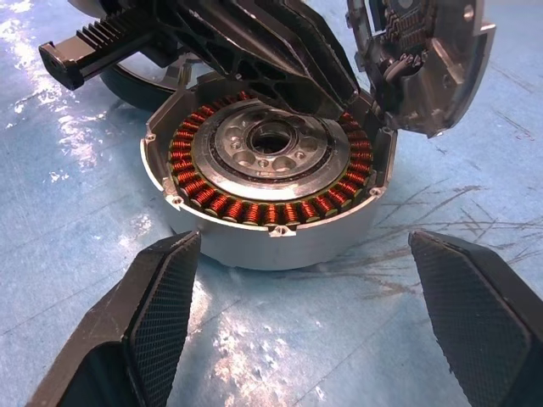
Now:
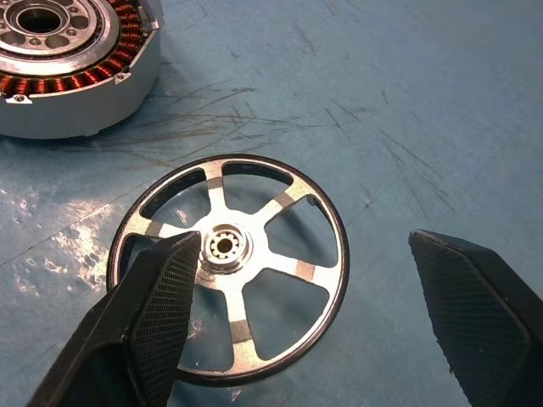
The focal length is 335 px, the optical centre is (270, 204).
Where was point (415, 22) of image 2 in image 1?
out of view
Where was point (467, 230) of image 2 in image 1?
out of view
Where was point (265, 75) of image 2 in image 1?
[486, 169]
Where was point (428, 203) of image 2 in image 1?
out of view
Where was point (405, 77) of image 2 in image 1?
out of view
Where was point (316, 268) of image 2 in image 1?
out of view
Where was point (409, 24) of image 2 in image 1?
out of view
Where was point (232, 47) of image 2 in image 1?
[435, 142]
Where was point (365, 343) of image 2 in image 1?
out of view
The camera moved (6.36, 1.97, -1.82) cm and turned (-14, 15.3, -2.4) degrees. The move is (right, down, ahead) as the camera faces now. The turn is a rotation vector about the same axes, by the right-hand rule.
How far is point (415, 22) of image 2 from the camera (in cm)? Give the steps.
Same point in image 1: out of view, so can't triangulate
Depth ≈ 26.2 cm
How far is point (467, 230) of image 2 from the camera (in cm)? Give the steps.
Same point in image 1: out of view, so can't triangulate
Depth ≈ 18.8 cm
